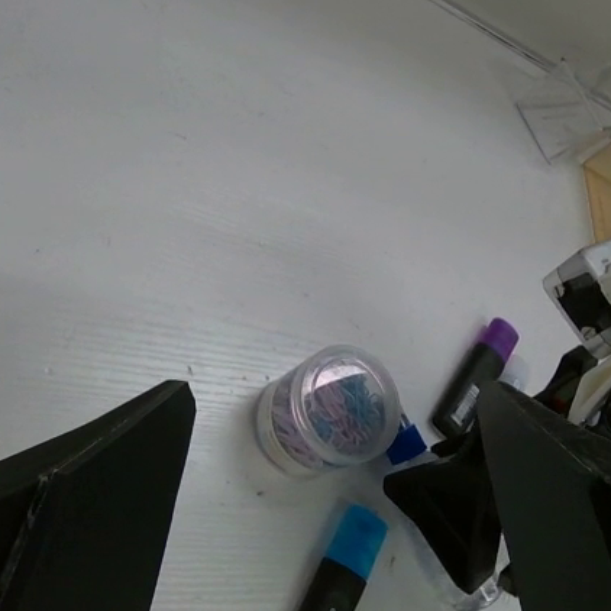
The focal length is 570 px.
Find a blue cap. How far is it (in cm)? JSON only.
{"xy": [356, 545], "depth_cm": 29.2}
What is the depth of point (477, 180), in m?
0.49
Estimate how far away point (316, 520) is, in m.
0.30
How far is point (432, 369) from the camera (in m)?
0.39
